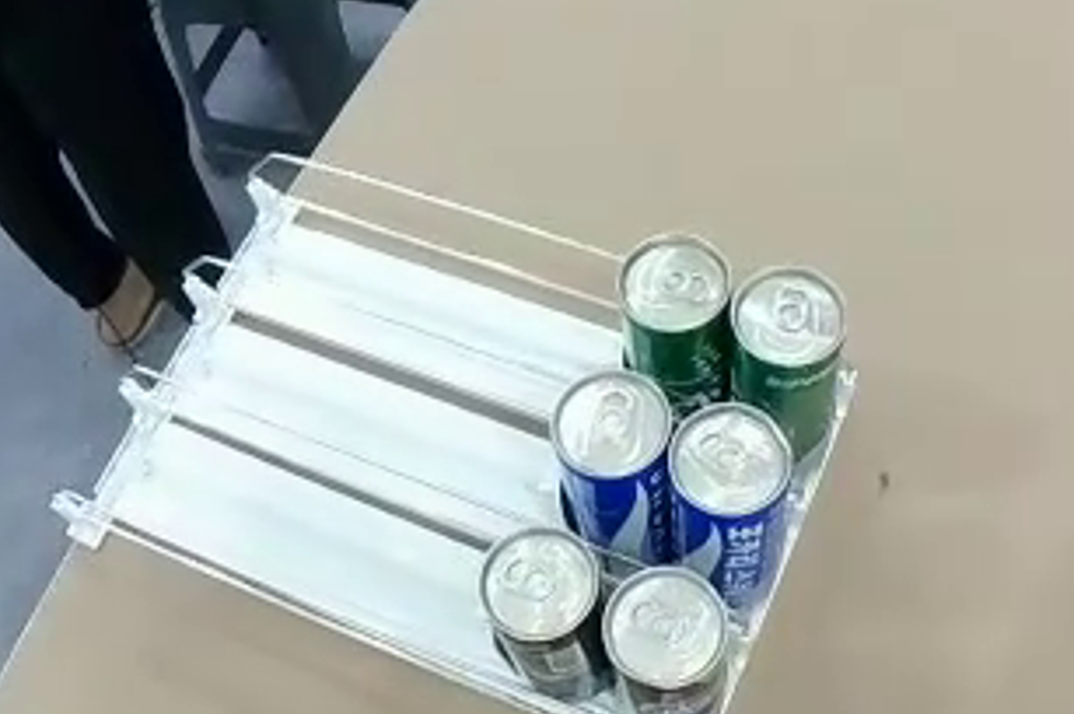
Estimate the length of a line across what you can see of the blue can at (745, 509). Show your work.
Real size: about 4.5 cm
Edges: (676, 509), (785, 509)
Size in pixels = 785 - 676 = 109 px
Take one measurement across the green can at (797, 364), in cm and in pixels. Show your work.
Real size: about 4.5 cm
Edges: (736, 364), (837, 364)
Size in pixels = 837 - 736 = 101 px
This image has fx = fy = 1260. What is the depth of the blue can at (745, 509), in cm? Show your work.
Depth = focal length * real size / size in pixels = 1260 * 4.5 / 109 = 52.0 cm
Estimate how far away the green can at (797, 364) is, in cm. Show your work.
Depth = focal length * real size / size in pixels = 1260 * 4.5 / 101 = 56.1 cm
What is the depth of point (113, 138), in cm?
127.5
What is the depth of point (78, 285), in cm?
164.0
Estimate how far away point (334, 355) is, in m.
0.722
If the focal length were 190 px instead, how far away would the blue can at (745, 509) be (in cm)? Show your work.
Depth = focal length * real size / size in pixels = 190 * 4.5 / 109 = 7.8 cm
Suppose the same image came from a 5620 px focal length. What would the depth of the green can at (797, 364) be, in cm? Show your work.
Depth = focal length * real size / size in pixels = 5620 * 4.5 / 101 = 250.4 cm
